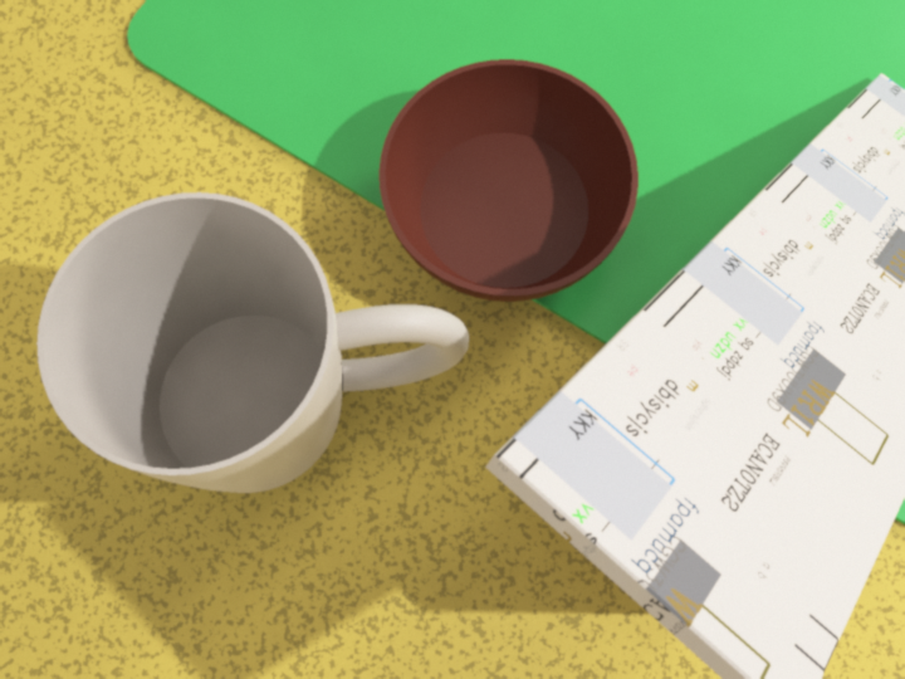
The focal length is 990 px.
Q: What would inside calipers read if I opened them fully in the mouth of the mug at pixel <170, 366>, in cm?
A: 7.1 centimeters
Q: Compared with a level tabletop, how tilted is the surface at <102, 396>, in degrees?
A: 85 degrees
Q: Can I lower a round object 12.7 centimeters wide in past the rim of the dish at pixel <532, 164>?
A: no
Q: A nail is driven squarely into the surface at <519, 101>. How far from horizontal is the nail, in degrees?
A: 24 degrees
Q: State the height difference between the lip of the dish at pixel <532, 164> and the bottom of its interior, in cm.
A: 2.7 centimeters
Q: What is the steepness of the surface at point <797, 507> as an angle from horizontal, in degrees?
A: 32 degrees
